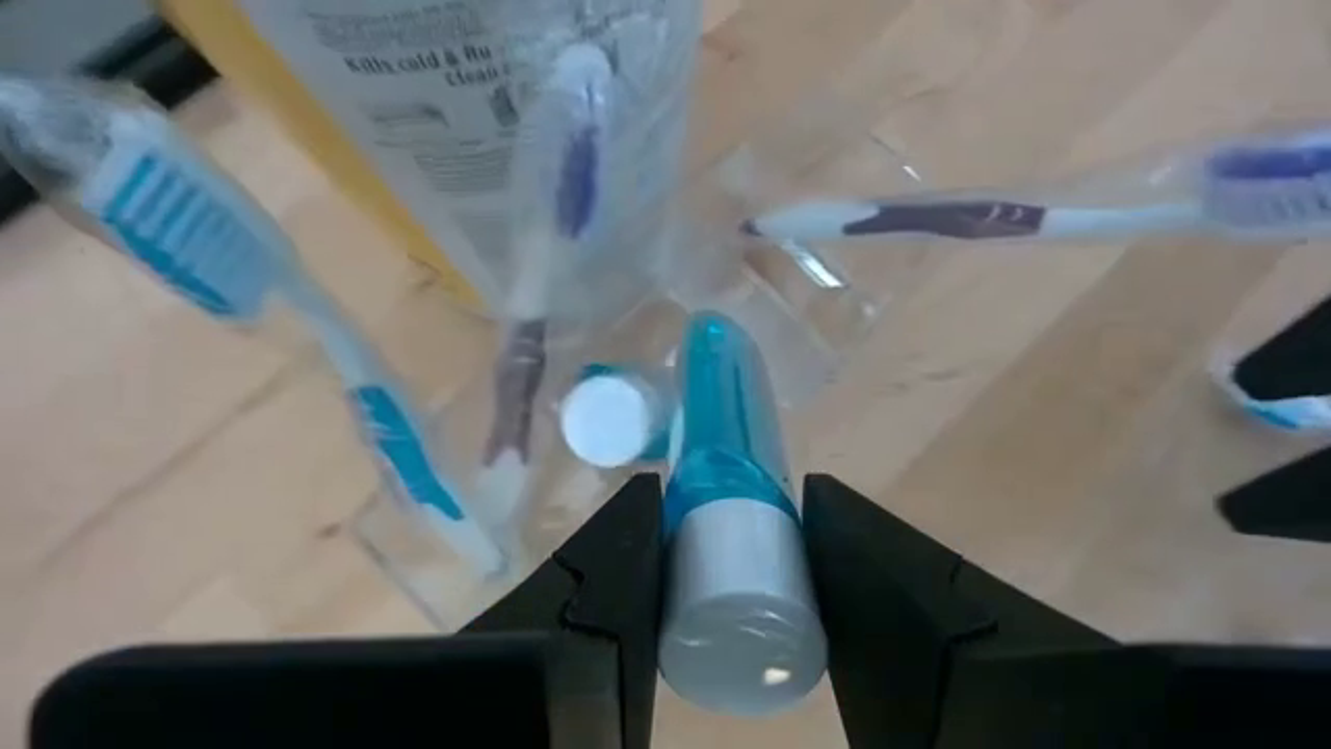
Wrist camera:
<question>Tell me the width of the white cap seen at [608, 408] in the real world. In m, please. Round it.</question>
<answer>0.02m</answer>
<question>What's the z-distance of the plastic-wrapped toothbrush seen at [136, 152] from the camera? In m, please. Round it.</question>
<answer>Roughly 0.07m.</answer>
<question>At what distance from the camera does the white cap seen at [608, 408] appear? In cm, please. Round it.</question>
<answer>Its depth is about 16cm.</answer>
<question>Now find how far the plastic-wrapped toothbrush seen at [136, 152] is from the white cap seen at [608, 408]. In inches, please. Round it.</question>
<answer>~4in</answer>
